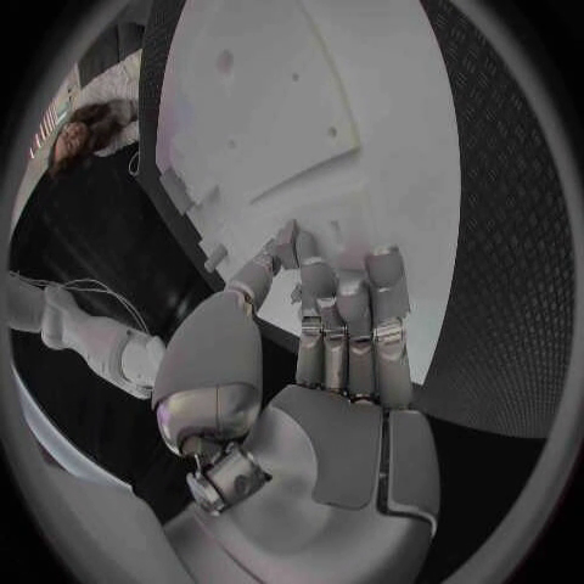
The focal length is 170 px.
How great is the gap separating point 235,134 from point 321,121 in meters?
0.07

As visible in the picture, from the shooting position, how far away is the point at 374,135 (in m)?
0.06

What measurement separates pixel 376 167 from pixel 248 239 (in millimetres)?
158

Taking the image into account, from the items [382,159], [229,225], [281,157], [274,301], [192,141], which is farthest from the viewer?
[274,301]

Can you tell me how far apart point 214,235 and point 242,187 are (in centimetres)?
13.6

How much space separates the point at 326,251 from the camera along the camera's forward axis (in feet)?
0.41

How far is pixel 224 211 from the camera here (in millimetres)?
189

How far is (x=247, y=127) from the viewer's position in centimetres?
9.2

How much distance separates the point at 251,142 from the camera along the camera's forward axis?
3.93 inches

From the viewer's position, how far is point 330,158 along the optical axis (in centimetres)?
8.5

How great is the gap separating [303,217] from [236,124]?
0.08 meters

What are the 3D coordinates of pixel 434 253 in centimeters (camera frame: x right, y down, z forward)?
(8.8, -1.9, 8.0)

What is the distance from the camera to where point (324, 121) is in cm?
6.8

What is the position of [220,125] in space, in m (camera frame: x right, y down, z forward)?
(-0.060, -0.110, 0.102)

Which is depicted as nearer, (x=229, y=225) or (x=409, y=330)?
(x=409, y=330)

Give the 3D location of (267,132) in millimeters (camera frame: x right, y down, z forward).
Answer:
(-18, -84, 88)

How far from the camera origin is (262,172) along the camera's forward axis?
0.368 feet

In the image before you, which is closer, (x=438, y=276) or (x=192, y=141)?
(x=438, y=276)

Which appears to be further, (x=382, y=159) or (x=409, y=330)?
(x=409, y=330)

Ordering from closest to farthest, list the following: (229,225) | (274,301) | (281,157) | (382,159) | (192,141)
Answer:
(382,159) → (281,157) → (192,141) → (229,225) → (274,301)

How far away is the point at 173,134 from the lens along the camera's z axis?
0.14m

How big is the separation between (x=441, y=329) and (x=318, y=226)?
5.12 inches
